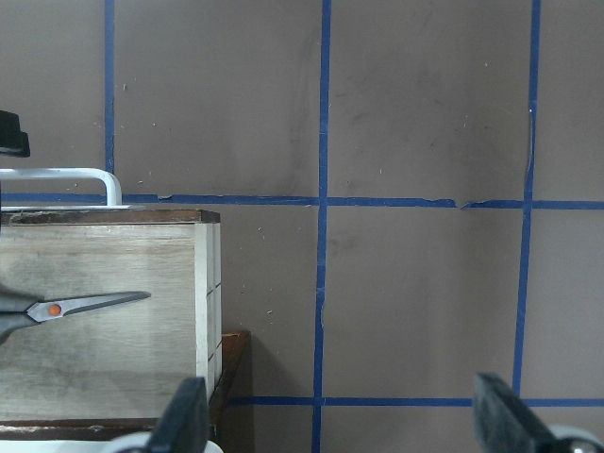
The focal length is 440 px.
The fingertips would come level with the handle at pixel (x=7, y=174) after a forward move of 0.20m.
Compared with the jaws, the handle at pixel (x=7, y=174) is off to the left.
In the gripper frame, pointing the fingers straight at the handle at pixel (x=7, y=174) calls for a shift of 0.26m left and 0.08m up.
